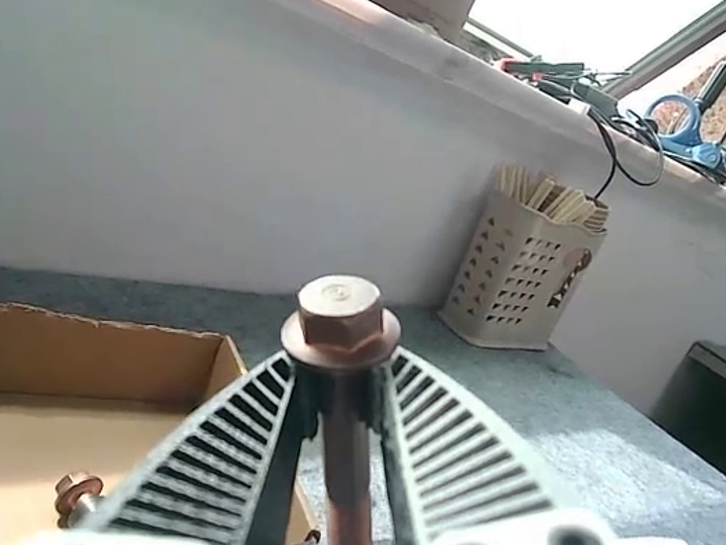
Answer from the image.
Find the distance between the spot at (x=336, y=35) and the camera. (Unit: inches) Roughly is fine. 19 in.
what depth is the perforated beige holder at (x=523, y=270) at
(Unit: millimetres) 608 mm.
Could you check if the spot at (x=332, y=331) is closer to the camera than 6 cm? No.
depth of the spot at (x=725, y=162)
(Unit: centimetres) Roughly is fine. 73 cm.
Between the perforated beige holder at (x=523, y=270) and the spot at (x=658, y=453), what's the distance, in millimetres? 216 mm.
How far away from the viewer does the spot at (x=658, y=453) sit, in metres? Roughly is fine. 0.61 m.
